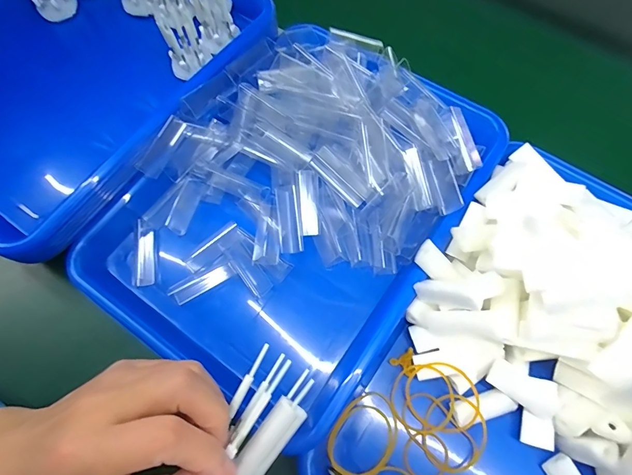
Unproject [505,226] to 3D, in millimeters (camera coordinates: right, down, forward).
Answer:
(131, -8, 265)

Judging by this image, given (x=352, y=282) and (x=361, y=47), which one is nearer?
(x=352, y=282)

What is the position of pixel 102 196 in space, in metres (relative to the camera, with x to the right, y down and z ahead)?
(-0.178, -0.034, 0.318)

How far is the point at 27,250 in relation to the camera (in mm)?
291

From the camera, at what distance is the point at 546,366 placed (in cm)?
28.4

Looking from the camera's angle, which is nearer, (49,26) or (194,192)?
(194,192)

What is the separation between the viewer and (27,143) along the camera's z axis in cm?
46.0

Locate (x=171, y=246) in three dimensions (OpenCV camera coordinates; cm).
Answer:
(-12.6, 0.7, 33.4)

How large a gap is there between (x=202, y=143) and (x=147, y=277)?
0.408ft

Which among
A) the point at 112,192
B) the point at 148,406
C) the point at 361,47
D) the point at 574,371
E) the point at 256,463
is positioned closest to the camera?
the point at 148,406

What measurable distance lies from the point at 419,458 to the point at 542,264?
16.1 centimetres

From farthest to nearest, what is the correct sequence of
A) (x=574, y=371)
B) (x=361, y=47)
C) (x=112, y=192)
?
1. (x=361, y=47)
2. (x=112, y=192)
3. (x=574, y=371)

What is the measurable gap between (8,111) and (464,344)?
0.528 m

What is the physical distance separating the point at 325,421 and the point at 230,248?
0.157 m

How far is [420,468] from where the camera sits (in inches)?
10.68

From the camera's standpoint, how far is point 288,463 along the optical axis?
28.0 cm

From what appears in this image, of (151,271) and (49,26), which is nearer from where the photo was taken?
(151,271)

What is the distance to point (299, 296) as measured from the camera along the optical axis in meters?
0.319

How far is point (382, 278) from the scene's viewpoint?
32.2cm

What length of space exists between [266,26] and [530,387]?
38.6 centimetres

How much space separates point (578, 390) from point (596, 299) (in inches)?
3.55

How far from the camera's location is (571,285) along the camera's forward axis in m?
0.229

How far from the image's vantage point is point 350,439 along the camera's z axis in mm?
279
